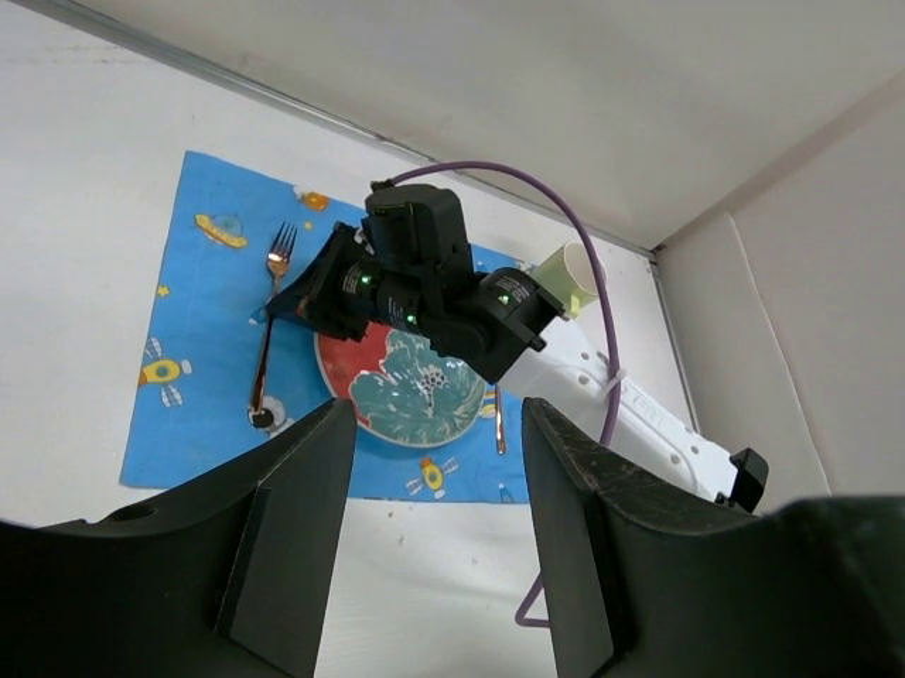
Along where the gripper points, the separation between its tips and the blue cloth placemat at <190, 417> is 176 mm.
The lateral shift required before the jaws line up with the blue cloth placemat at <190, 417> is 228 mm to the left.
